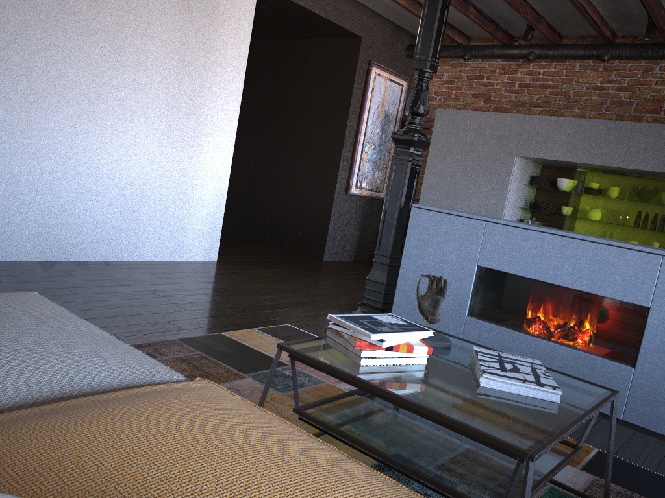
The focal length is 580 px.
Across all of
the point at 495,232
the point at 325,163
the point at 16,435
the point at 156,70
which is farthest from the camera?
the point at 325,163

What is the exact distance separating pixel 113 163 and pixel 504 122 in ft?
11.6

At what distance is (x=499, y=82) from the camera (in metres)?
6.28

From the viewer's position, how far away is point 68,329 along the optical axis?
1.57m

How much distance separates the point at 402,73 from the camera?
676cm

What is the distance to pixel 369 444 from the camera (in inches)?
63.1

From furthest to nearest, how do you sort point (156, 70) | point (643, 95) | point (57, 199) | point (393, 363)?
point (643, 95) → point (156, 70) → point (57, 199) → point (393, 363)

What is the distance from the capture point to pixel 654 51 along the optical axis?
16.7 feet

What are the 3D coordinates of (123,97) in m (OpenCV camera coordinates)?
(-1.51, -1.13, 4.18)

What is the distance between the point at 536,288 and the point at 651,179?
9.04 ft

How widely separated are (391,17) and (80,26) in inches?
139

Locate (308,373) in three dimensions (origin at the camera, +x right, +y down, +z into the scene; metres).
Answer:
(-0.11, 0.55, 2.65)

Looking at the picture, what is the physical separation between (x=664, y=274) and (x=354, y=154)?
4068mm

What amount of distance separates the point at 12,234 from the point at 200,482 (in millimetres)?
3510

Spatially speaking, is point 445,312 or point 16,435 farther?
point 445,312

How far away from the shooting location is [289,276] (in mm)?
5052

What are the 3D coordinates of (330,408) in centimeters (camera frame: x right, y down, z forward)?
(-1, 49, 180)

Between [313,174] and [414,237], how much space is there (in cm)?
317

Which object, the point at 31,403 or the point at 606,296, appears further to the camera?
the point at 606,296

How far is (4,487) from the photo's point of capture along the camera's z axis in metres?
0.81

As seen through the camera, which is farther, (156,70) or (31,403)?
(156,70)

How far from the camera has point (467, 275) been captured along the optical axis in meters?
3.25

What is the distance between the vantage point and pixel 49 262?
3960 millimetres
